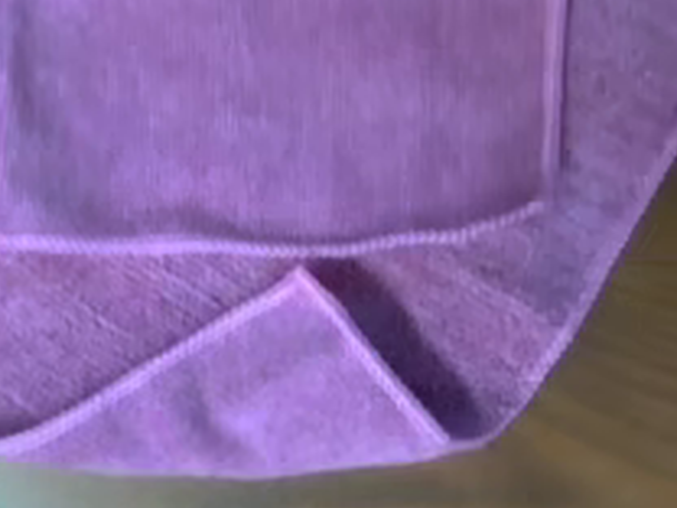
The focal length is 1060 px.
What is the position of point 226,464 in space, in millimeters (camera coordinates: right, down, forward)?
(-32, 59, 299)

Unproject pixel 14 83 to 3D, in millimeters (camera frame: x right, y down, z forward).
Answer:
(-97, -51, 305)

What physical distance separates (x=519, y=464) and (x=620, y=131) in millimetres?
101

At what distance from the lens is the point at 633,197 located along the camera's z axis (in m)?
0.320

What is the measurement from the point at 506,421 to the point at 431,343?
30mm

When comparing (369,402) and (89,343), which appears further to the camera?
(89,343)

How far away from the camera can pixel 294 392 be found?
294 millimetres

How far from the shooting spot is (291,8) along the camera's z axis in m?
0.319

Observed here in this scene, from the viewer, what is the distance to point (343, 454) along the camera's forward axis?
295mm

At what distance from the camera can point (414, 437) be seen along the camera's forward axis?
11.46 inches

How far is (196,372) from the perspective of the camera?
301 mm

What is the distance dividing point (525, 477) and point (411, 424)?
0.049 metres

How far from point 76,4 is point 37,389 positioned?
0.118 meters

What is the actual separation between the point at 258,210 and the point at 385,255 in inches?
1.57

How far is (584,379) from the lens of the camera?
0.322 meters

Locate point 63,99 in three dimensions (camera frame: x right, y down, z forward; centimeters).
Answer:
(-8.4, -4.7, 31.2)

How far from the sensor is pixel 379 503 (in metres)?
0.316

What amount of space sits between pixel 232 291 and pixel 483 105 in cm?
9.2

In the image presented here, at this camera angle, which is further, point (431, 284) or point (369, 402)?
point (431, 284)

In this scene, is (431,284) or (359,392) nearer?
(359,392)

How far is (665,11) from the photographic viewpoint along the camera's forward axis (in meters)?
0.317
